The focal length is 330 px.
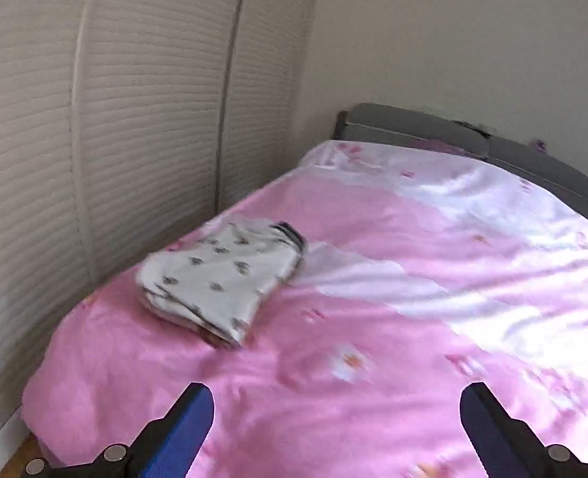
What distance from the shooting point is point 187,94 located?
133.6 cm

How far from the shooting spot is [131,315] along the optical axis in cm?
46.5

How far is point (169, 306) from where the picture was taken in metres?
0.42

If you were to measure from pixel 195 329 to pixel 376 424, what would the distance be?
0.29 m

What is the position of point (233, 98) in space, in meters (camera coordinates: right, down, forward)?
(-0.349, -0.782, 1.668)

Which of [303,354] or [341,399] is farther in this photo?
[303,354]

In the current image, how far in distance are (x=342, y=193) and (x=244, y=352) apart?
533 mm

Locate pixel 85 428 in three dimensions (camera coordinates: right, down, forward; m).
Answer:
(-0.292, 0.230, 0.314)

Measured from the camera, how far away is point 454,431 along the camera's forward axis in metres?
0.31

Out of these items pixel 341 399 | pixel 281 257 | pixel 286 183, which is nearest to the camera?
pixel 341 399

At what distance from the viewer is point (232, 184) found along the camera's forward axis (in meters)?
1.94

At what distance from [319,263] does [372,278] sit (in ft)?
0.35

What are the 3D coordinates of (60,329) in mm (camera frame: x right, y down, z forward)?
(-400, 127, 432)

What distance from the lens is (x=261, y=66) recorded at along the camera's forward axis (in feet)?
5.93

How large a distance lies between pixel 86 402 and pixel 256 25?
1.92 m

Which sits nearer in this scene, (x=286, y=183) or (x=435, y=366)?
(x=435, y=366)

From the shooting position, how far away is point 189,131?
143.7 cm

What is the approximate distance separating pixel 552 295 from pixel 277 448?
65.2cm

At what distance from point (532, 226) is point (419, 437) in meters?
0.75

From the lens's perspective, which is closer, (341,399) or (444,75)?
(341,399)

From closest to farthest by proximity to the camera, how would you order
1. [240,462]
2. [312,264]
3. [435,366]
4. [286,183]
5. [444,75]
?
1. [240,462]
2. [435,366]
3. [312,264]
4. [286,183]
5. [444,75]

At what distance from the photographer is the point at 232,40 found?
1.47 m

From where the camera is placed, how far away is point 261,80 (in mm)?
1868
